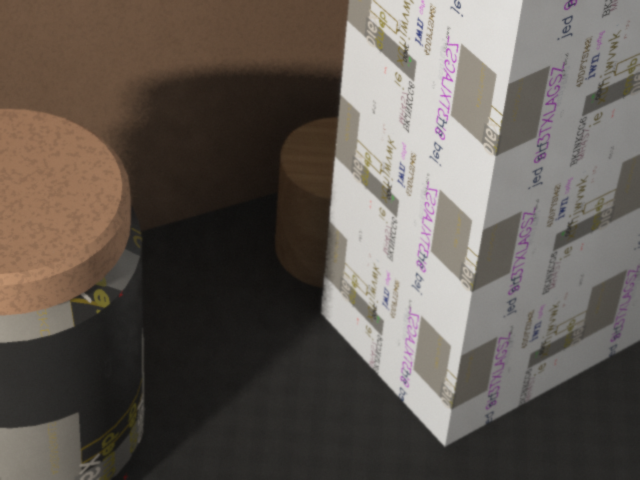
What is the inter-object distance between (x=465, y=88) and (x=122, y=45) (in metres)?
0.131

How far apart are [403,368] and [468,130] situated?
0.107 meters

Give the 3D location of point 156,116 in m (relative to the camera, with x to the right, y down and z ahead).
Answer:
(-0.052, -0.039, 0.578)

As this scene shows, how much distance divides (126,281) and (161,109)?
0.113m

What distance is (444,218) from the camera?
501mm

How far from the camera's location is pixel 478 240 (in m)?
0.490

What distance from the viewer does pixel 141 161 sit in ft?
1.931

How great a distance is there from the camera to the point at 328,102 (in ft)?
1.998

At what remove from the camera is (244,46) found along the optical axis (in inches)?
22.61

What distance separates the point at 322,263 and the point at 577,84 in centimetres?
14.4

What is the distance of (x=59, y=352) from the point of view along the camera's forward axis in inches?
18.44

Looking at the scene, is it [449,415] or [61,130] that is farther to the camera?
[449,415]

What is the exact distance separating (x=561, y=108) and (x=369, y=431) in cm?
13.4

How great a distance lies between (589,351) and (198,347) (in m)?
0.124

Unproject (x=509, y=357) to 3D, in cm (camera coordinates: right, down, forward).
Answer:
(5.7, 3.5, 54.2)

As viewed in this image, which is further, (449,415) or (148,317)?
(148,317)

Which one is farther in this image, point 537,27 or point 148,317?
point 148,317

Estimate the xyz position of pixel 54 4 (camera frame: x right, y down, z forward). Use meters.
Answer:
(-0.078, -0.069, 0.529)

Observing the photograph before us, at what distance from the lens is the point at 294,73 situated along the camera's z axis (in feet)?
1.944

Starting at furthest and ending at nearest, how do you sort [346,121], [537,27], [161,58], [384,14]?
[161,58] > [346,121] > [384,14] > [537,27]

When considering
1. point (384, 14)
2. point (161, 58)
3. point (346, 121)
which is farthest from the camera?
point (161, 58)

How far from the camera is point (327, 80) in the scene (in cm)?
60.2

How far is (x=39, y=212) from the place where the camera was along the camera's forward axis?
46.5 cm
